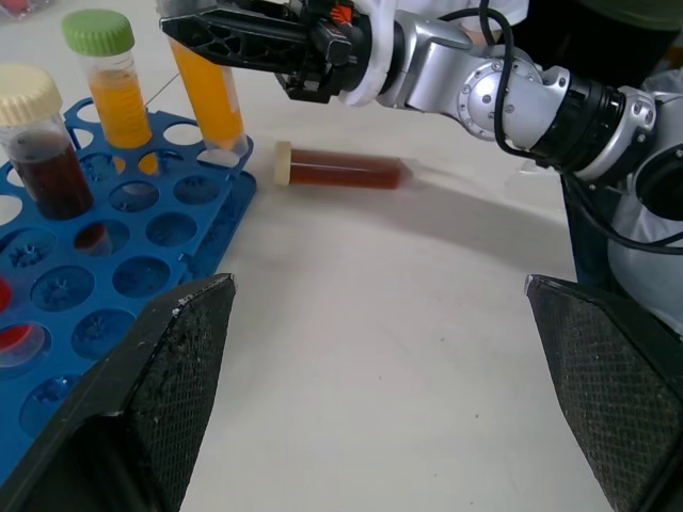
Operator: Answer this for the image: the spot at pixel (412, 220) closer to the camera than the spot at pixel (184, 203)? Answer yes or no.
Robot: No.
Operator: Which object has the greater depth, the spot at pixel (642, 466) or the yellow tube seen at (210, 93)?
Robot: The yellow tube seen at (210, 93) is more distant.
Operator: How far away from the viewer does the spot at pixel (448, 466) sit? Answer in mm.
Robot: I'd say 224 mm.
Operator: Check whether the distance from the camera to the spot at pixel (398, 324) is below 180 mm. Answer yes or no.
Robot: No.
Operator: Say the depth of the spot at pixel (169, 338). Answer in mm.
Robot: It's roughly 66 mm from the lens.
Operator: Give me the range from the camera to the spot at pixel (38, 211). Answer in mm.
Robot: Approximately 231 mm.
